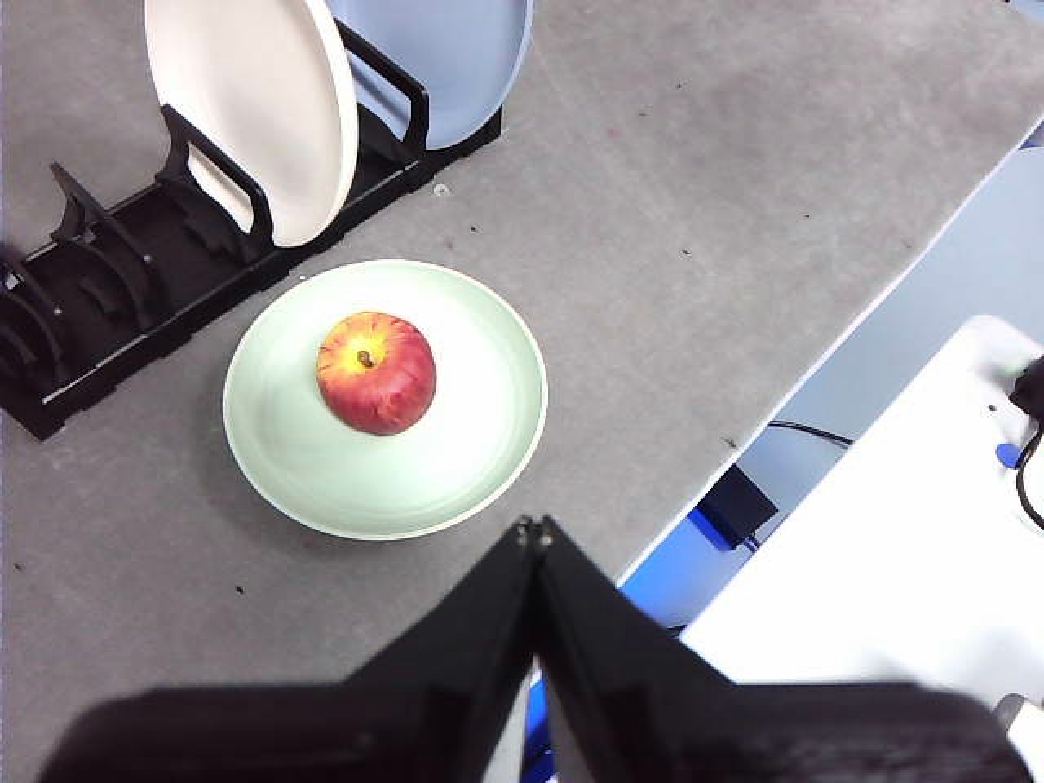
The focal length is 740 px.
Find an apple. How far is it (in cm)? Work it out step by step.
Position in the image: (376, 371)
Edges: (376, 312), (376, 433)
Size in pixels = 433 - 312 = 121 px
True size ~ 7.3 cm
Distance from the camera = focal length * true size / size in pixels = 740 * 7.3 / 121 = 44.6 cm
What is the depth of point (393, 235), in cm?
55.5
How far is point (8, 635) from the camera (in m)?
0.406
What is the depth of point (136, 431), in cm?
46.6
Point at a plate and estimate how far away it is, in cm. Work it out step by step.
Position in the image: (349, 482)
Edges: (224, 399), (547, 399)
Size in pixels = 547 - 224 = 323 px
True size ~ 20.0 cm
Distance from the camera = focal length * true size / size in pixels = 740 * 20.0 / 323 = 45.8 cm
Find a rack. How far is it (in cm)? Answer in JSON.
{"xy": [132, 276], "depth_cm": 48.9}
